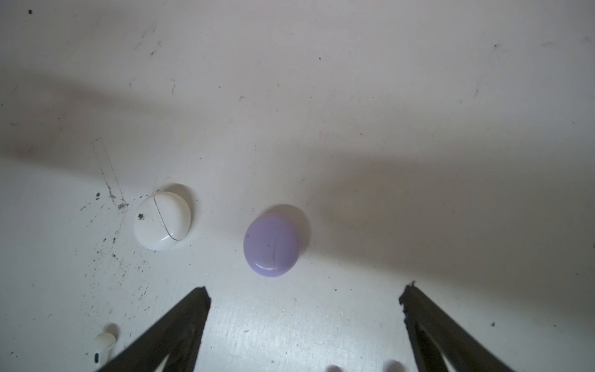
Estimate how far the spot at pixel (535, 224) lies from the spot at pixel (346, 194) in the physical scene.
A) 9cm B) 16cm
=> B
Which sits in front relative to the camera, the spot at pixel (80, 54) or the spot at pixel (290, 225)?
A) the spot at pixel (290, 225) B) the spot at pixel (80, 54)
=> A
Where along the depth axis is the spot at pixel (535, 224), counting from the camera?
A) 3cm B) 17cm C) 9cm D) 5cm
=> B
I need to know: is the spot at pixel (289, 214) over 40cm from the camera?
A) No B) Yes
=> A
